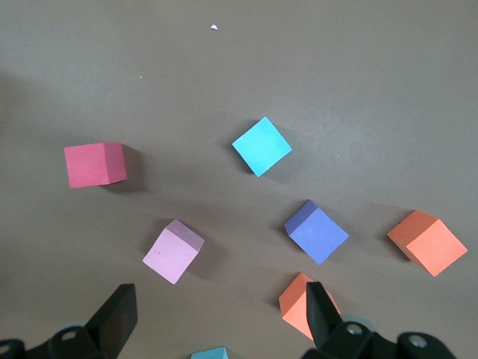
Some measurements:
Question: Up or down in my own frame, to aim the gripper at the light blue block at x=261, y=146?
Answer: up

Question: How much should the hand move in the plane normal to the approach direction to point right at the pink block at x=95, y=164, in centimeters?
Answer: left 19 centimeters; up 5 centimeters

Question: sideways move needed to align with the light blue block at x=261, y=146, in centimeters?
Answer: right 4 centimeters

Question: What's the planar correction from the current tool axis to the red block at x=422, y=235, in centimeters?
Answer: right 26 centimeters; down 4 centimeters

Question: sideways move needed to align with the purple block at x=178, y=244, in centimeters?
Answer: left 8 centimeters

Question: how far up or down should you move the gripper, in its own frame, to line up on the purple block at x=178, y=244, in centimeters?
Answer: down 6 centimeters

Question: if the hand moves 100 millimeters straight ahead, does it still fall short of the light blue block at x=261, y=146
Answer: yes

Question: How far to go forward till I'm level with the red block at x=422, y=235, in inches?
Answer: ~9 inches

